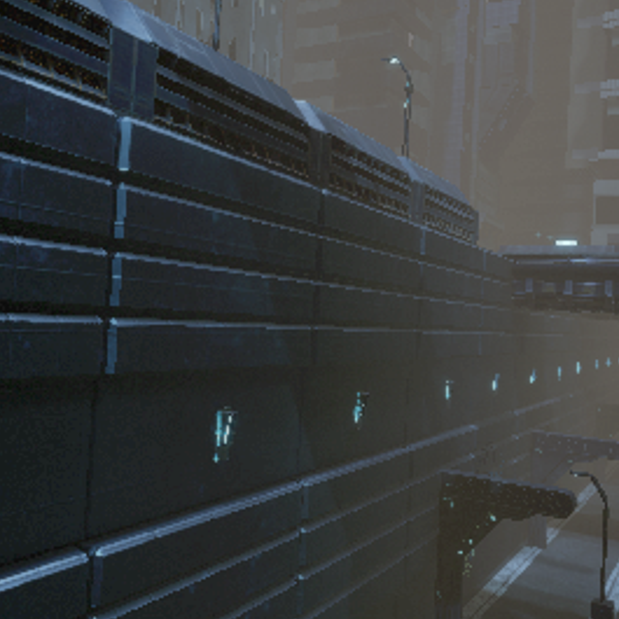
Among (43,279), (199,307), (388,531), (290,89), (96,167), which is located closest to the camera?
(43,279)

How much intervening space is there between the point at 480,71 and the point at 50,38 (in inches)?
2427

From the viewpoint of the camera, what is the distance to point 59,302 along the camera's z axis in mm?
9151

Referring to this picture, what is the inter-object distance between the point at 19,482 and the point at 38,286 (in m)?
2.45

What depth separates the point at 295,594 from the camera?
595 inches

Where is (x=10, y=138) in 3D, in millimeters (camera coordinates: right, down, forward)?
(-3516, -1998, 8371)

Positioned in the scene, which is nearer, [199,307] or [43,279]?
[43,279]

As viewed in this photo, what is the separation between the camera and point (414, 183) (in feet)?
69.2

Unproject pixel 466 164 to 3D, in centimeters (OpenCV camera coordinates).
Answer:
(1279, -1226, 6422)

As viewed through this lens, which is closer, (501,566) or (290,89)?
(501,566)

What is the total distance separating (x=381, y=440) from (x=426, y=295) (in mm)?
4665

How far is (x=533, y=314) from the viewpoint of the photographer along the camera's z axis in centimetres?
3296

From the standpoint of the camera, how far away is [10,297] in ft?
27.8

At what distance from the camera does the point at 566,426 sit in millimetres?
40759

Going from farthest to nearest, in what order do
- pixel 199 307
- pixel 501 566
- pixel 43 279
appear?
pixel 501 566 → pixel 199 307 → pixel 43 279

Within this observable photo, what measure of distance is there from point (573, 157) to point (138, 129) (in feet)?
217

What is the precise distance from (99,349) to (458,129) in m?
58.2

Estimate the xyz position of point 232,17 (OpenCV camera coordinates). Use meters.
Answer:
(-4.12, -15.09, 37.95)

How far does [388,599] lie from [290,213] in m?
11.4

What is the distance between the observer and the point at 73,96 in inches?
365

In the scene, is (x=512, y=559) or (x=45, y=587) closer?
(x=45, y=587)

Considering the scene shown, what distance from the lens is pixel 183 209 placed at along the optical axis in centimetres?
1128

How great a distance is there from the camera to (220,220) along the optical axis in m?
12.2
